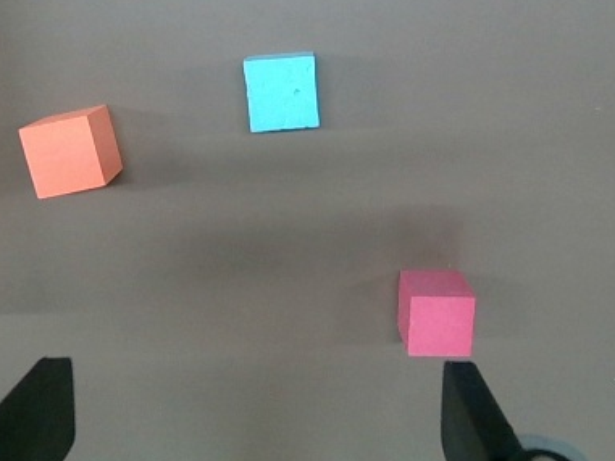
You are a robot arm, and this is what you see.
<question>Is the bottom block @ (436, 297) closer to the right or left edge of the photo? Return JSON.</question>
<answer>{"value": "right"}</answer>
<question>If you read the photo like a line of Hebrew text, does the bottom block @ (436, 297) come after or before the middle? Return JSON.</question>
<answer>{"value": "before"}</answer>
